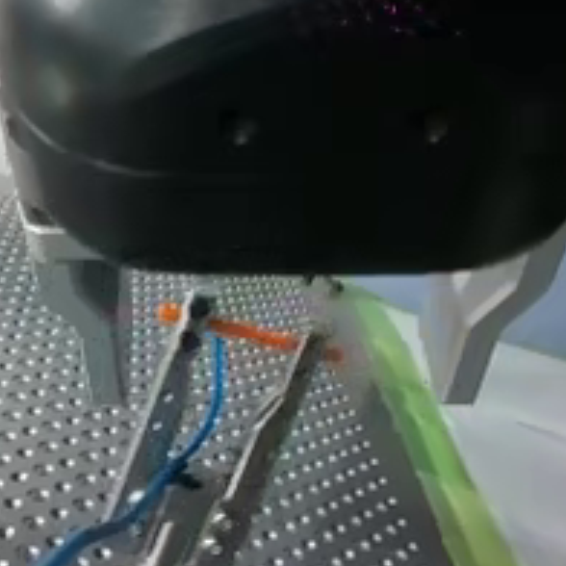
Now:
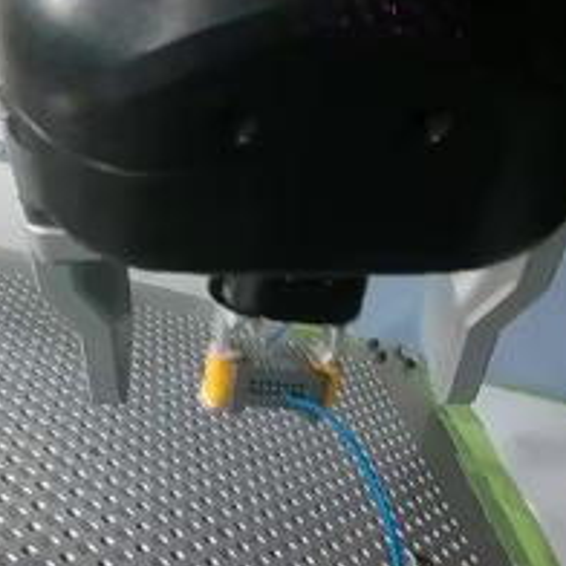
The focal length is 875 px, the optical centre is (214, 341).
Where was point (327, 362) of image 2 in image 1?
hidden
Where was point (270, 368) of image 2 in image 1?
hidden
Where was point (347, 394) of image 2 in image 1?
[264, 307]
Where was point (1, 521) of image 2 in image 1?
out of view
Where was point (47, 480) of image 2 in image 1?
out of view
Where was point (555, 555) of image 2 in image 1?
[466, 467]
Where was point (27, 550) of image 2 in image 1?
out of view
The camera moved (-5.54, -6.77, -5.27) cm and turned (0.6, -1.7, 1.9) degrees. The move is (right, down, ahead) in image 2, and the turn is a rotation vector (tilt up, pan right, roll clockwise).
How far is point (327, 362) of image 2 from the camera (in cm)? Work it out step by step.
Match in image 1: hidden, so can't triangulate
Estimated depth ≈ 41.8 cm
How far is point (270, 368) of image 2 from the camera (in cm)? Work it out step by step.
Match in image 1: hidden, so can't triangulate
Estimated depth ≈ 40.5 cm
